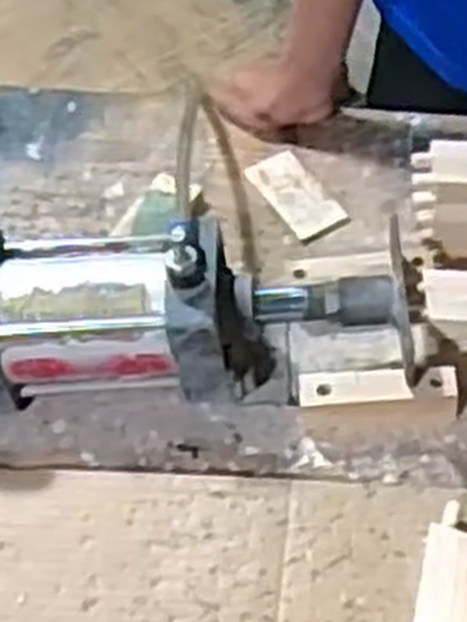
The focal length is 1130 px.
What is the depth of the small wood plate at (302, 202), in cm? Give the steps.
Opposite edges: (265, 158), (329, 232)
Actual span ≈ 7.8 cm
Span in pixels = √((329 - 265)² + (232 - 158)²) = 98 px
Distance from the camera = focal length × actual span / span in pixels = 1130 × 7.8 / 98 = 89.9 cm
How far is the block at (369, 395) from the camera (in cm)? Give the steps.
Opposite edges: (300, 405), (457, 396)
Actual span ≈ 10.9 cm
Span in pixels = √((457 - 300)² + (405 - 396)²) = 157 px
Distance from the camera = focal length × actual span / span in pixels = 1130 × 10.9 / 157 = 78.5 cm
